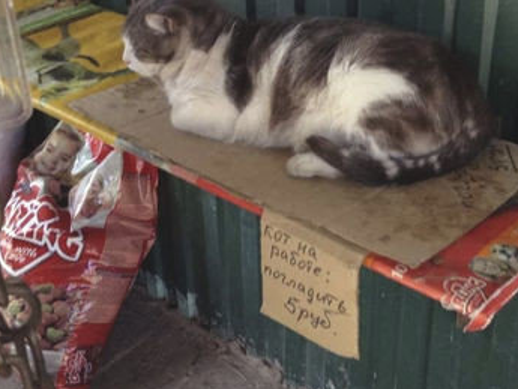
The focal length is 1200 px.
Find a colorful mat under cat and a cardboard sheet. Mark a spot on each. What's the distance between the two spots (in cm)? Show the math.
Colorful mat under cat: pixel (346, 209), depth ≈ 158.3 cm
Cardboard sheet: pixel (322, 202), depth ≈ 159.5 cm
Gap in the image plane ≈ 3.3 cm
Depth gap = 159.5 − 158.3 = 1.2 cm
Straight-line distance = √(gap in the image plane² + depth gap²) = √(3.3² + 1.2²) = 3.5 cm
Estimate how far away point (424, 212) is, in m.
1.580
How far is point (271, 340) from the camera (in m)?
2.326
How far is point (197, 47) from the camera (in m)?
1.881
